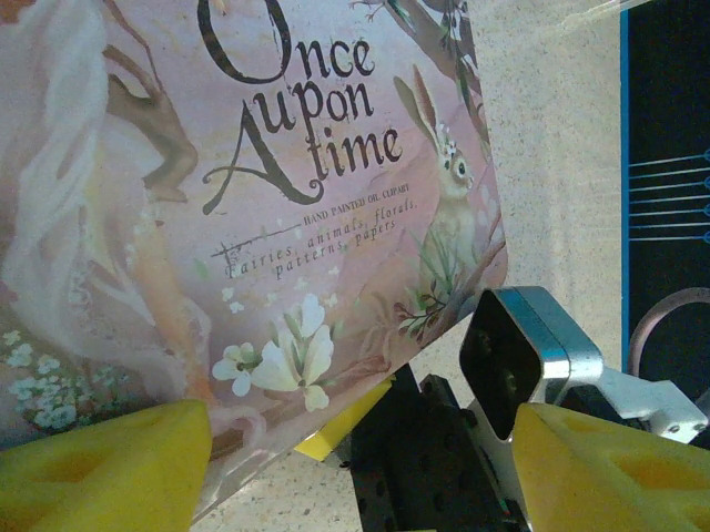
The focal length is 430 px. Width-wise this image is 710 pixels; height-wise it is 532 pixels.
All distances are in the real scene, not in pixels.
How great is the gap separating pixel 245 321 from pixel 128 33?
0.237 feet

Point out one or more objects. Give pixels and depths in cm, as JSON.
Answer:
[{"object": "pink tin", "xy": [222, 222], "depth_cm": 10.3}]

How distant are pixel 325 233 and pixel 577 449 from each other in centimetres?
8.1

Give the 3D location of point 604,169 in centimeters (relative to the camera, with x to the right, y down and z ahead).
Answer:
(31.7, -12.3, 54.4)

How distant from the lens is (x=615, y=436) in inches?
2.89

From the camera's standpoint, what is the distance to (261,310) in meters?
0.110

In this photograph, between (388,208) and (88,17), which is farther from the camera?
(388,208)

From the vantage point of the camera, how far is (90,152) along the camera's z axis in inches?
3.61

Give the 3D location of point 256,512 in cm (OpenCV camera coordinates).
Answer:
(-4.7, 11.9, 20.6)

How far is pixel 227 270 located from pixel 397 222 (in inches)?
2.51

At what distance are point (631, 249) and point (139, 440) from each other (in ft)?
2.402

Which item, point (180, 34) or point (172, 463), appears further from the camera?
point (180, 34)

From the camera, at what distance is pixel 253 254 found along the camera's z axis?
108 mm

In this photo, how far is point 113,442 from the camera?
0.071 m

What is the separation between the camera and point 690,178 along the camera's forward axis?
590 mm

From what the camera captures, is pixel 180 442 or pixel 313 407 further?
pixel 313 407

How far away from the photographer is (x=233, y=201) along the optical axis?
0.111 meters

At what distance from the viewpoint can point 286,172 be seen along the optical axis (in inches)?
4.72
